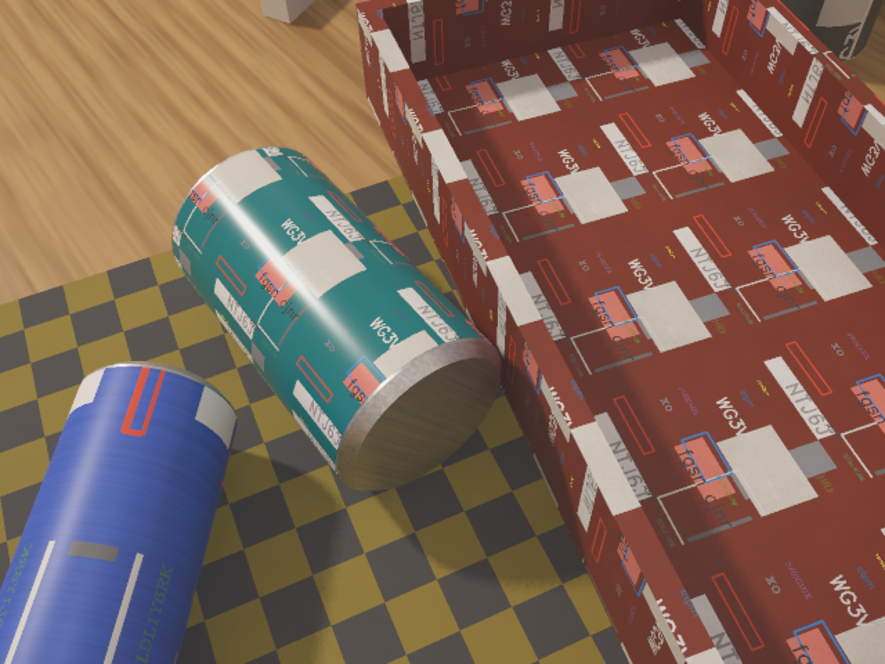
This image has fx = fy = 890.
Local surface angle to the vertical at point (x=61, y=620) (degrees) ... 81 deg
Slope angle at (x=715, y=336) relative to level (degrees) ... 0 deg
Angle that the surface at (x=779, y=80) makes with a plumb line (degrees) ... 0 deg
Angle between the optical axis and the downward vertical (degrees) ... 37 deg
